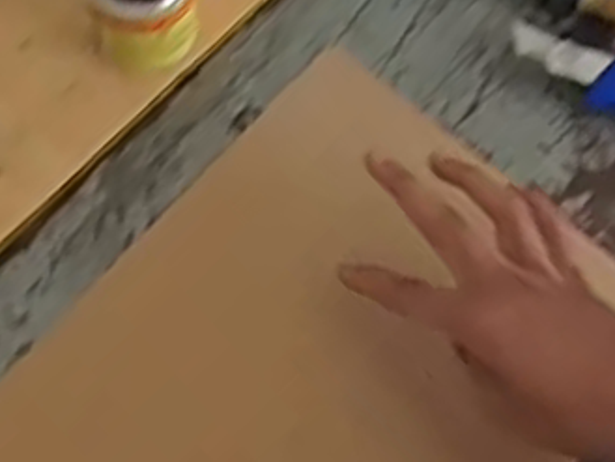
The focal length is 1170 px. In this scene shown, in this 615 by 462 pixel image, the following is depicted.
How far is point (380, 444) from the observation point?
57.6cm

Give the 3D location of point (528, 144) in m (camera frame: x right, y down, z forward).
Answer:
(0.115, -0.045, 0.631)

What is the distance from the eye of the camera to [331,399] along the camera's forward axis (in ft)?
1.908

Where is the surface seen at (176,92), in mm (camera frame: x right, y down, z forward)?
(-71, -75, 631)

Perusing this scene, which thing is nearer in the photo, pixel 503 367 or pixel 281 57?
pixel 503 367

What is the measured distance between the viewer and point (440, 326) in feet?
1.736

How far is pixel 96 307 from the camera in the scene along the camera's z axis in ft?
1.944

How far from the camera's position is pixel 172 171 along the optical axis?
61.1 centimetres

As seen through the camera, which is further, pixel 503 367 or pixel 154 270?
pixel 154 270

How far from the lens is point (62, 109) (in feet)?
2.002

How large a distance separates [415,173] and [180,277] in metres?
0.130

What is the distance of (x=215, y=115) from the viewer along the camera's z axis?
2.050 feet

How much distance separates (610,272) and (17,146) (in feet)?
1.012

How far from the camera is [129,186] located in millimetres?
608

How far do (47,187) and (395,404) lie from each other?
206mm

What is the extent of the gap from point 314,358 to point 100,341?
111 mm

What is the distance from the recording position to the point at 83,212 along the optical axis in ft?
1.968

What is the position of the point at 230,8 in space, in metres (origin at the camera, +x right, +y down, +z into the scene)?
(-0.042, -0.121, 0.640)

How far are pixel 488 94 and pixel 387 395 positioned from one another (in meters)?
0.177

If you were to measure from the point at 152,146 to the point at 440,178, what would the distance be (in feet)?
0.519
